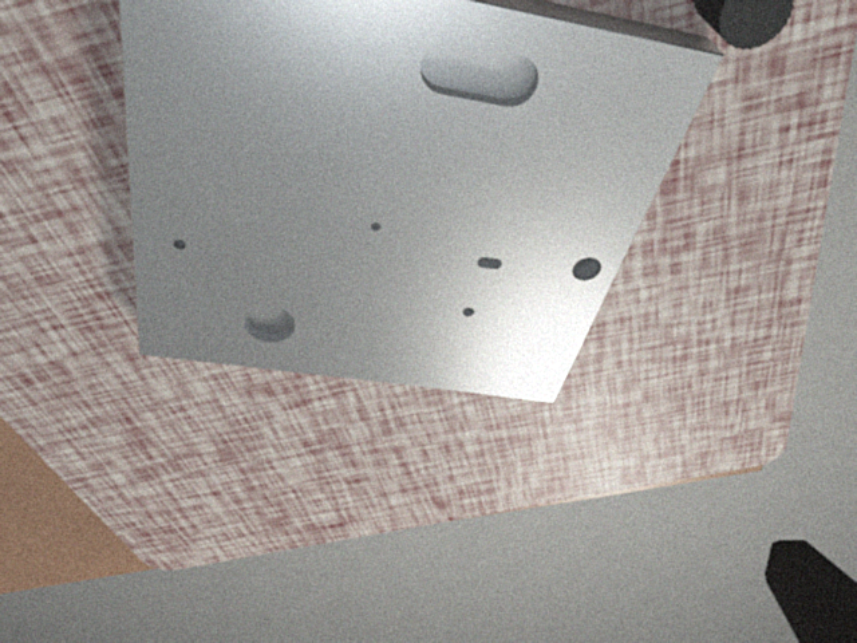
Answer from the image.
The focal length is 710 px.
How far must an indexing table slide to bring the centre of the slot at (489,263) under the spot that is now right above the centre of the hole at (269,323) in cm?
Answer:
10.2
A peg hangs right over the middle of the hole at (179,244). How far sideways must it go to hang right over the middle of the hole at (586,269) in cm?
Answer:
17.1
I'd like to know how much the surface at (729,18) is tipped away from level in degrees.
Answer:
0
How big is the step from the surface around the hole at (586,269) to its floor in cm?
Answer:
1.1
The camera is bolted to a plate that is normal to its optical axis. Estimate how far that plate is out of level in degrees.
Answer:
42
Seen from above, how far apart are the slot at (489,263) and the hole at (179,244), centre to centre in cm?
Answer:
12.8
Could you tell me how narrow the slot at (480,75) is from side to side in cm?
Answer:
1.9
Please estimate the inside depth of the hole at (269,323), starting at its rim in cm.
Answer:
0.6
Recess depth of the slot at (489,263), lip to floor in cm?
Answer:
0.4
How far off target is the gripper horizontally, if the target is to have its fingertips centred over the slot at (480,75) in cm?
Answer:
4.3
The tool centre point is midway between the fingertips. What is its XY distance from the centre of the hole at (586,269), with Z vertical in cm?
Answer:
13.8
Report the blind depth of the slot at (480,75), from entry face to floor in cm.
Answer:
0.7
